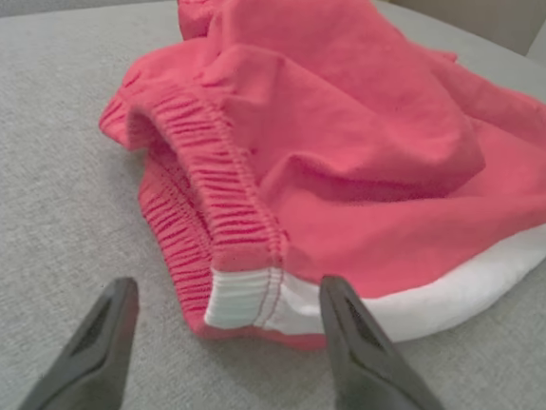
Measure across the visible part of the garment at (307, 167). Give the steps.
Physical size ≈ 15.9 cm
Endpoints: (151, 52), (490, 303)
Size in the image = √((490 − 151)² + (303 − 52)²) = 422 px
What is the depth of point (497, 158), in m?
0.228
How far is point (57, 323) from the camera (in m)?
0.132
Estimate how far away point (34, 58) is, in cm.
24.9
